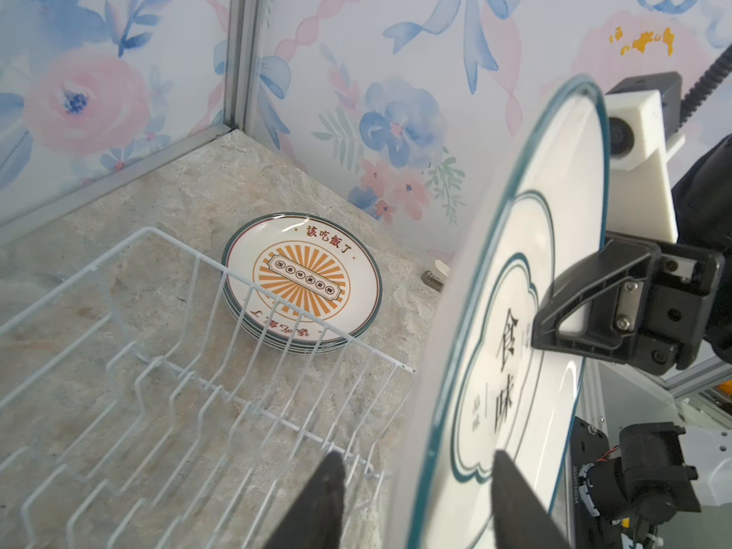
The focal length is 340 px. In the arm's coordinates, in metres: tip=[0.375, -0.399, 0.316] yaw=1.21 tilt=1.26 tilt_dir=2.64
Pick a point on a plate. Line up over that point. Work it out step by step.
Plate: pixel (293, 252)
Where the gripper would land: (414, 470)
Error right in the picture ≈ -0.058 m
Error up in the picture ≈ 0.316 m
Picture right, in the arm's axes = (cos(yaw), sin(yaw)) = (cos(1.21), sin(1.21)) = (0.353, 0.936)
Picture up, in the arm's axes = (-sin(yaw), cos(yaw)) = (-0.936, 0.353)
Move = error right × picture right + error up × picture up = -0.058 × (0.353, 0.936) + 0.316 × (-0.936, 0.353) = (-0.316, 0.057) m
Target = tip + move = (0.375, -0.399) + (-0.316, 0.057) = (0.059, -0.342) m
Length of the move = √((-0.316)² + 0.057²) = 0.321 m
Already lined up (within 0.02 m)? 0.321 ≥ 0.02, so no
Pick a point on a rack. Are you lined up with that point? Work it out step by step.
Rack: pixel (133, 437)
Where the gripper would land: (414, 470)
Error right in the picture ≈ -0.139 m
Error up in the picture ≈ 0.084 m
Picture right, in the arm's axes = (cos(yaw), sin(yaw)) = (cos(1.21), sin(1.21)) = (0.353, 0.936)
Picture up, in the arm's axes = (-sin(yaw), cos(yaw)) = (-0.936, 0.353)
Move = error right × picture right + error up × picture up = -0.139 × (0.353, 0.936) + 0.084 × (-0.936, 0.353) = (-0.128, -0.100) m
Target = tip + move = (0.375, -0.399) + (-0.128, -0.100) = (0.247, -0.499) m
Length of the move = √((-0.128)² + (-0.100)²) = 0.162 m
Lined up (within 0.02 m)? 0.162 ≥ 0.02, so no
